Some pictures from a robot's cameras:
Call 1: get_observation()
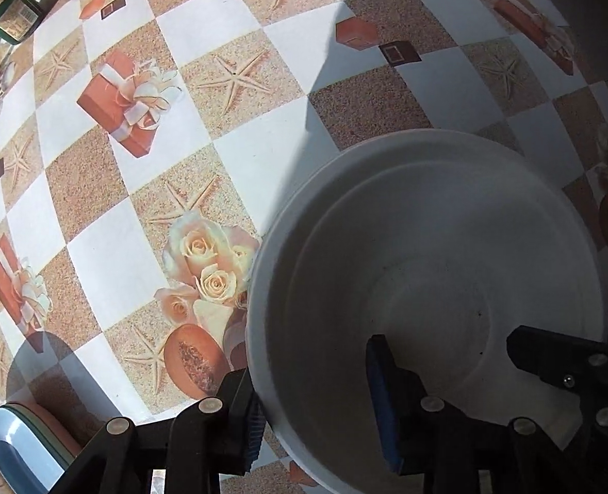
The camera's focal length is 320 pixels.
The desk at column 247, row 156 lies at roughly 0.245 meters from the camera.
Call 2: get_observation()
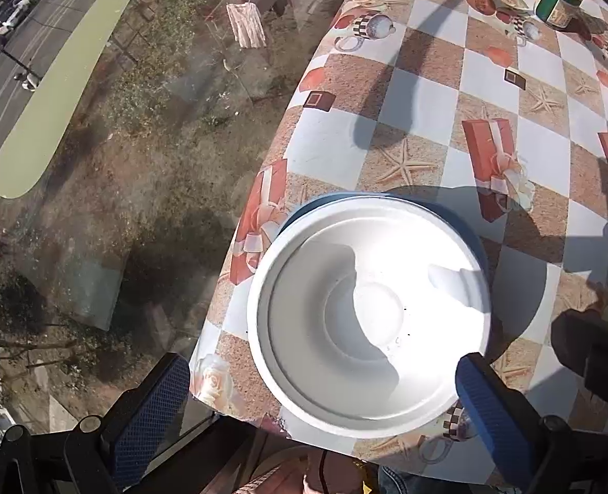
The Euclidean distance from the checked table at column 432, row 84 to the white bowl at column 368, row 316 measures 0.225 meters.
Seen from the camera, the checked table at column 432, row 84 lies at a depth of 0.258 meters.
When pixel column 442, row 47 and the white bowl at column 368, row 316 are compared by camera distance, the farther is pixel column 442, row 47.
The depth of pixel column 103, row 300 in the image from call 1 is 0.239 meters.
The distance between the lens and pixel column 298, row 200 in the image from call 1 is 0.115 meters.
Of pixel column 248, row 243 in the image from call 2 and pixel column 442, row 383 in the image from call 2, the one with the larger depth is pixel column 248, row 243 in the image from call 2.
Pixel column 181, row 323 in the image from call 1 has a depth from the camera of 0.242 meters.
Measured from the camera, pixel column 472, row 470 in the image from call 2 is 0.197 meters away.
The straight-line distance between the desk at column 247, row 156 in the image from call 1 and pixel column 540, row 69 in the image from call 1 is 0.338 meters.
